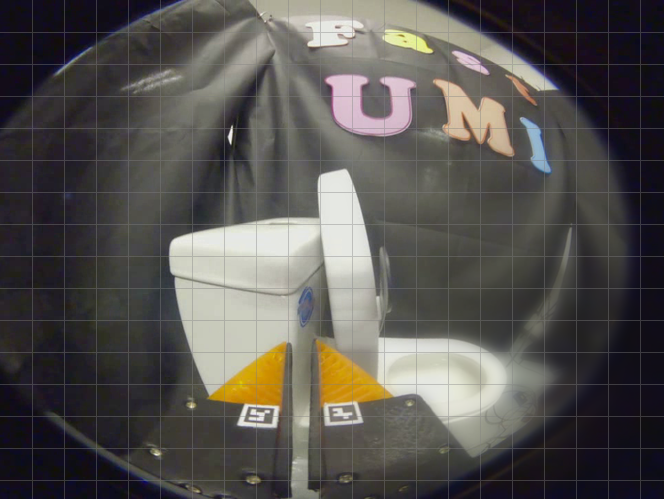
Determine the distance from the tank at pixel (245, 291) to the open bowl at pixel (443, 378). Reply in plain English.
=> 57.6 cm or so.
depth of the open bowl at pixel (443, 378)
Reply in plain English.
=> It's roughly 45.0 cm from the lens.
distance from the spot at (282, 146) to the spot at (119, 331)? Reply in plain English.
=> roughly 79.2 cm
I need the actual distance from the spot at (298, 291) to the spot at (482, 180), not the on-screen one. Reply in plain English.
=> Just about 84.5 cm.
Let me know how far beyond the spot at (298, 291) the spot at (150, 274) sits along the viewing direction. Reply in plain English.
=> 22.3 cm.
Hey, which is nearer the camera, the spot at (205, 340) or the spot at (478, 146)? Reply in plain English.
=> The spot at (205, 340), by the look of it.
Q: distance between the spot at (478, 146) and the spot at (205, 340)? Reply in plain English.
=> ~100.5 cm
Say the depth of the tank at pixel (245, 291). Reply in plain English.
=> The camera is 16.9 cm from the tank at pixel (245, 291).
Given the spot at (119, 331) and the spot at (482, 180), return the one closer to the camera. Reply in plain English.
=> Should be the spot at (119, 331).
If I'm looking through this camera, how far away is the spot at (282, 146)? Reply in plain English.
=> Estimated at 68.1 cm.
